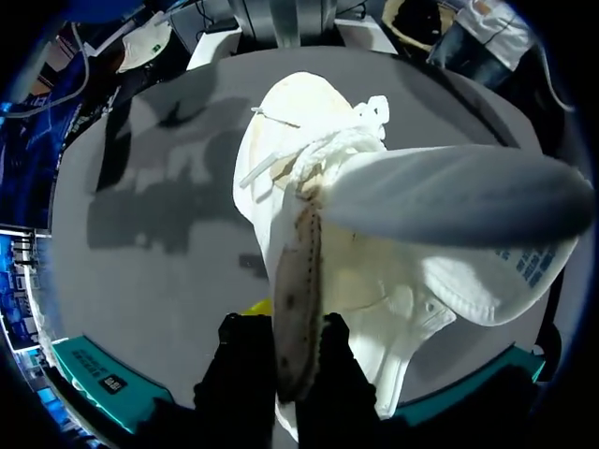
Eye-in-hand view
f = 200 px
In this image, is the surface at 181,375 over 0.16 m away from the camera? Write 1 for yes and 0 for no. 1
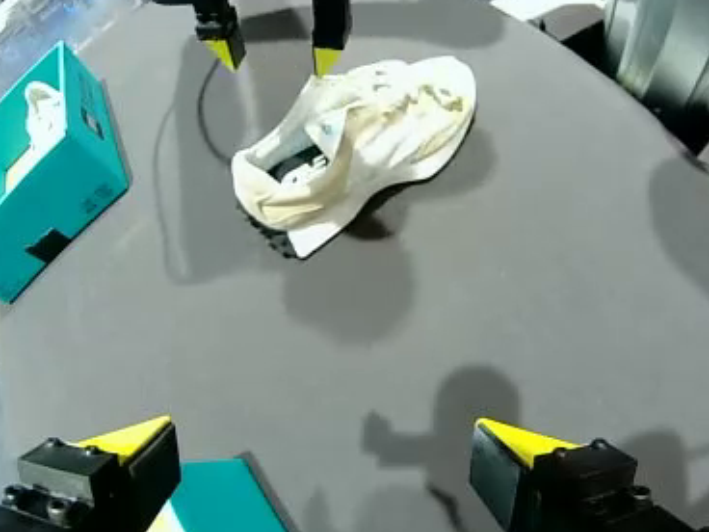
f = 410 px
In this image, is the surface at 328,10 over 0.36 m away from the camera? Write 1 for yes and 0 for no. 0
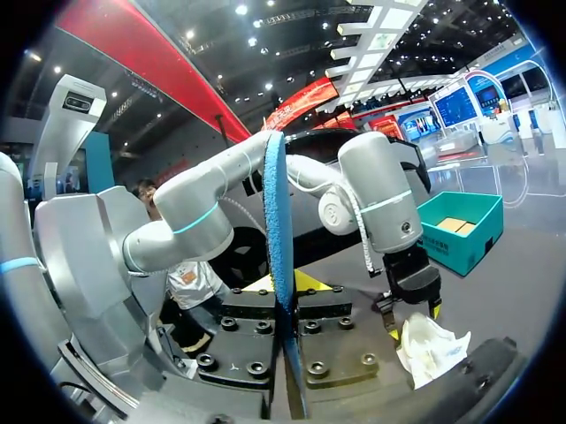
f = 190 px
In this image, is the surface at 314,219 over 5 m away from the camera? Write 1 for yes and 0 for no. 0
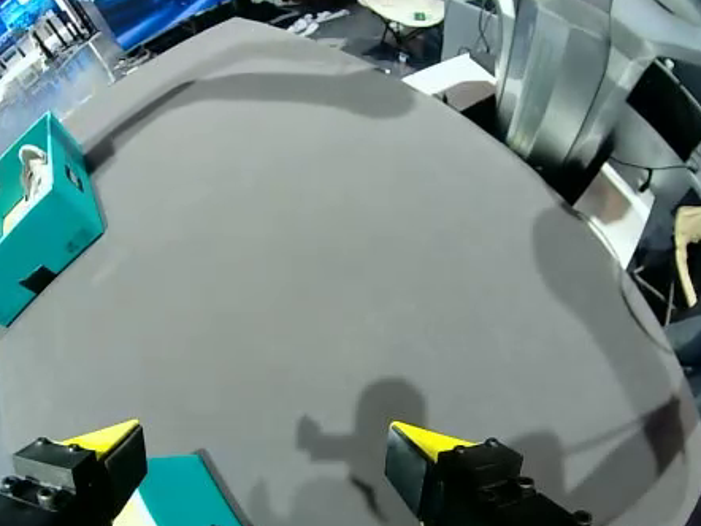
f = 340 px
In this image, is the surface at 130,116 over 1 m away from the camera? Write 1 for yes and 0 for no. 0
